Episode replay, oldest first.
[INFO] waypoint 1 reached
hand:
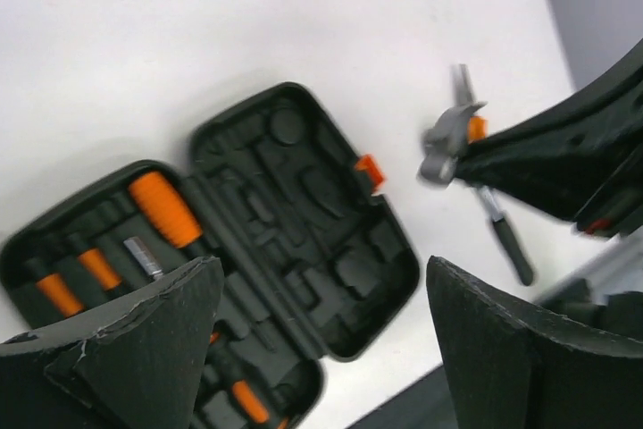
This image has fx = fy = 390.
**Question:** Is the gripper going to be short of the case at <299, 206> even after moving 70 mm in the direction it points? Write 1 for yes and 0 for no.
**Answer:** 1

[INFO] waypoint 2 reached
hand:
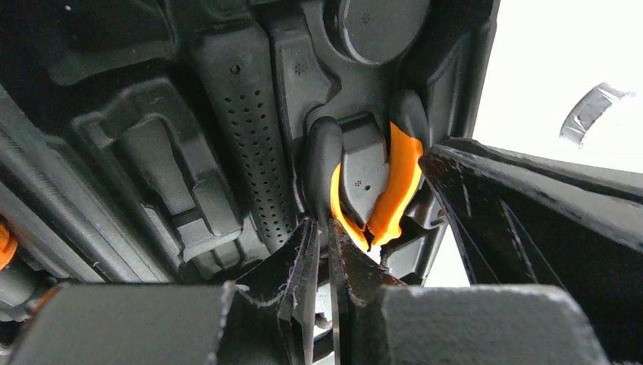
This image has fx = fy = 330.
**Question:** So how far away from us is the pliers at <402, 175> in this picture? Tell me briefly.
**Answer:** I'd say 154 mm.

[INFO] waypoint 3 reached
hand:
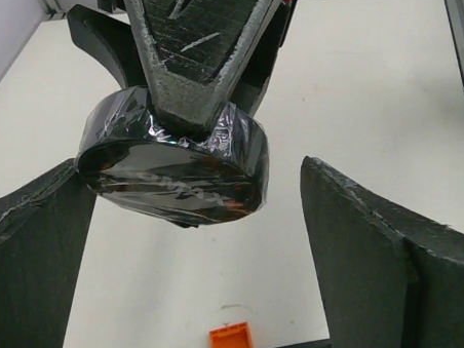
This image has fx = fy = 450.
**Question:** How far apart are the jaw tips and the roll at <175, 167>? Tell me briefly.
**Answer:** Roughly 28 mm.

